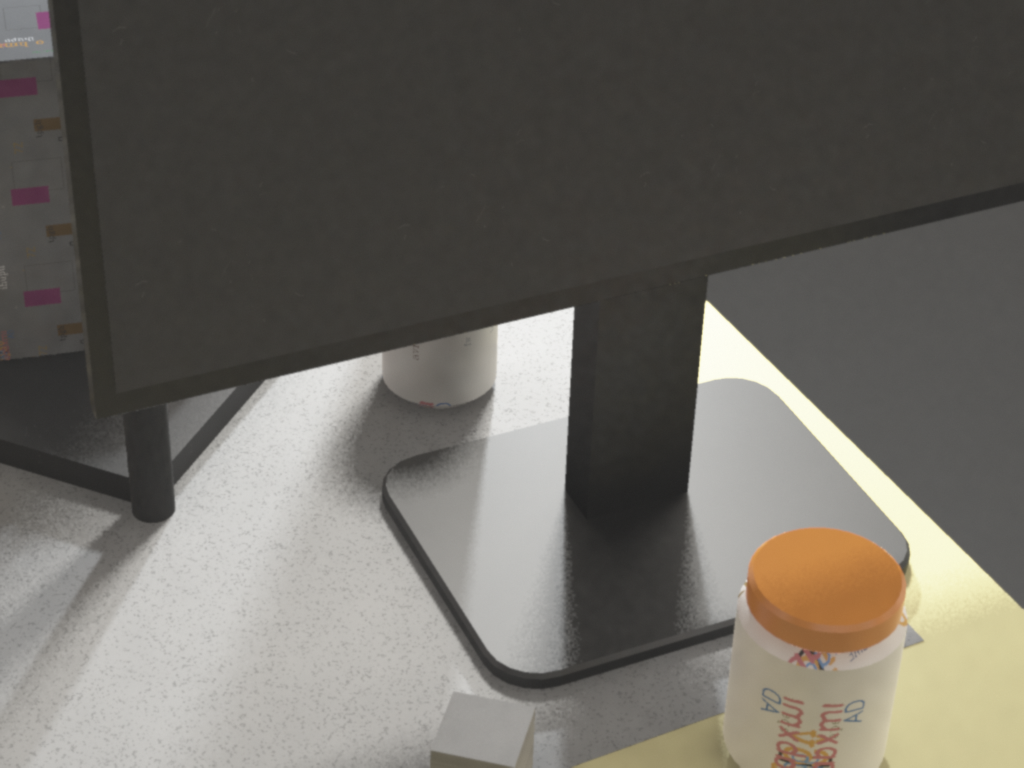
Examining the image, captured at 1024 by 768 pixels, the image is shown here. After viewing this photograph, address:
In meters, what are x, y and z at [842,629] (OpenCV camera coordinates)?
(0.131, 0.097, 0.885)

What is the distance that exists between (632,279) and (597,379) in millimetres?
60

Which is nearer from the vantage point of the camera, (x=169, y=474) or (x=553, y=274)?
(x=553, y=274)

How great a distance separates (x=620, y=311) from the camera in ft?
3.294

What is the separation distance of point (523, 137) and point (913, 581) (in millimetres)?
305

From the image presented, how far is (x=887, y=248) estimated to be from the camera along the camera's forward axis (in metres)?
2.631

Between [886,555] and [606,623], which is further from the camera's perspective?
[606,623]

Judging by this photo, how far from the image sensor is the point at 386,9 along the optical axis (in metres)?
0.852

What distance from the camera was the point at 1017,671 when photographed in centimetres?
100.9

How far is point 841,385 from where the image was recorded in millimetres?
2408

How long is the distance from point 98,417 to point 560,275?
0.207 metres

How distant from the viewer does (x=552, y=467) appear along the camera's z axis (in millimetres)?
1103

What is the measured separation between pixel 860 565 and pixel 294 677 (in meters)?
0.259

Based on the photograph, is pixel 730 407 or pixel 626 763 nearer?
pixel 626 763

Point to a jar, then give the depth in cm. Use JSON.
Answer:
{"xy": [815, 653], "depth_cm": 89.4}

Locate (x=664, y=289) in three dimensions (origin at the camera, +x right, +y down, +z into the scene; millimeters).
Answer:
(69, -43, 1008)

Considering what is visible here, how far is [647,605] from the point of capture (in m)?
1.023

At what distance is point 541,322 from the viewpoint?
48.07 inches
